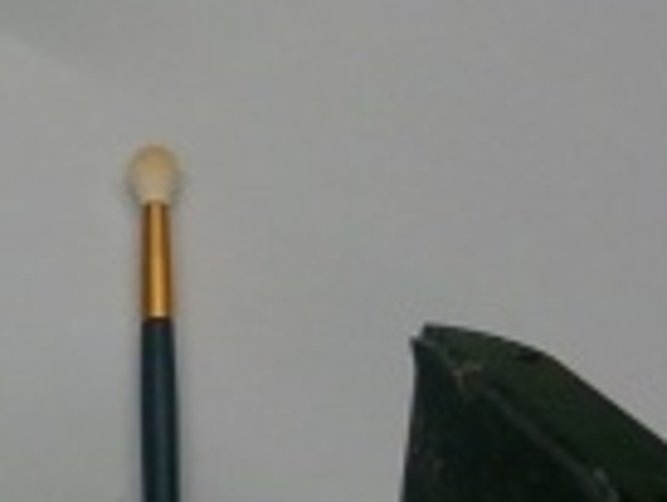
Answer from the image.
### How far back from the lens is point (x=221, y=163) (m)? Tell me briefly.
Depth: 0.279 metres.

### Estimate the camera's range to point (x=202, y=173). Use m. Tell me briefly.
About 0.276 metres.

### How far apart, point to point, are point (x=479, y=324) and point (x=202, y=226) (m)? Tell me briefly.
0.069 metres

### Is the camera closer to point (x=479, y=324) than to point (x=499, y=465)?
no

